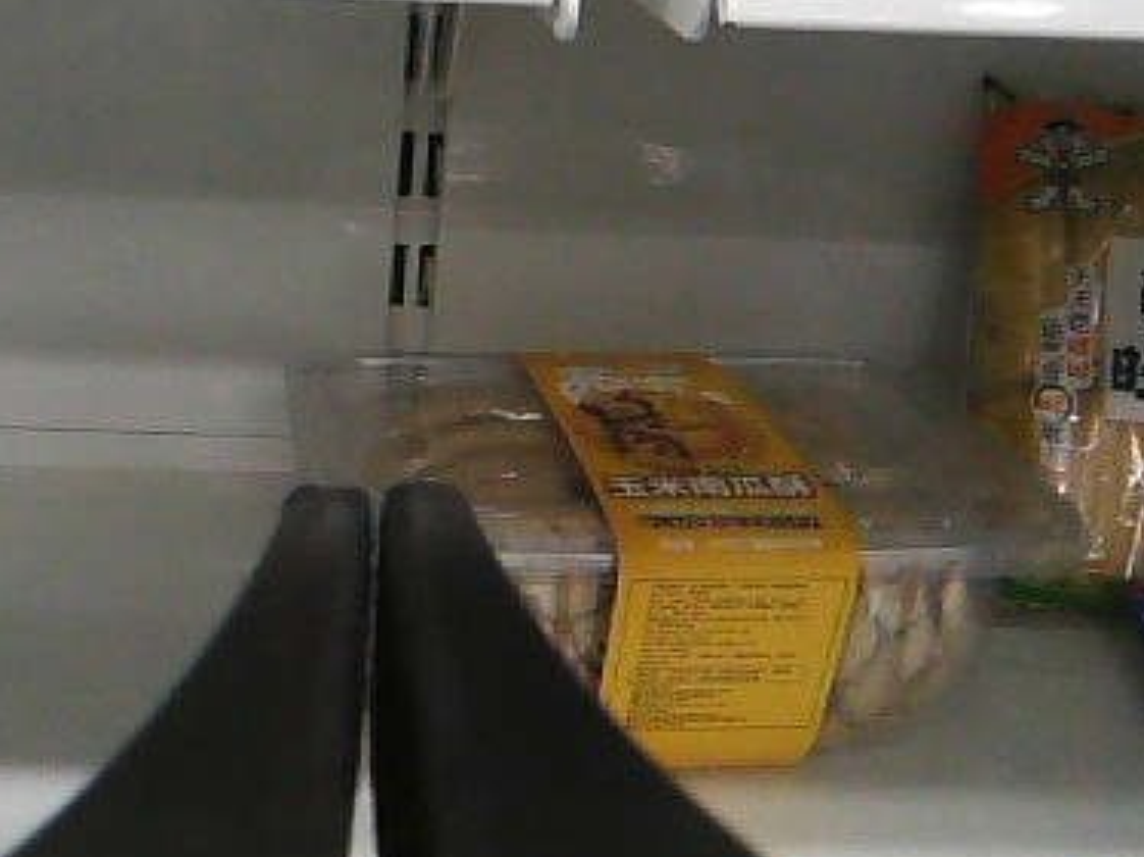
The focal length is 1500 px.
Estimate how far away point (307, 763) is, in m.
0.077
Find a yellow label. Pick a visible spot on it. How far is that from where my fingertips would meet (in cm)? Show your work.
Where the fingertips would meet: at (382, 591), depth ≈ 12.0 cm
Yellow label: at (735, 543), depth ≈ 44.0 cm
Ahead = object depth - fingertip depth = 44.0 - 12.0 = 32.0 cm
Right of the fingertips ≈ 10.3 cm
Down from the fingertips ≈ 6.5 cm
Distance = √(ahead² + right² + down²) = √(32.0² + 10.3² + 6.5²) = 34.2 cm
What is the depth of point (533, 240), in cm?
62.6
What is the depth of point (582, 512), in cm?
45.2
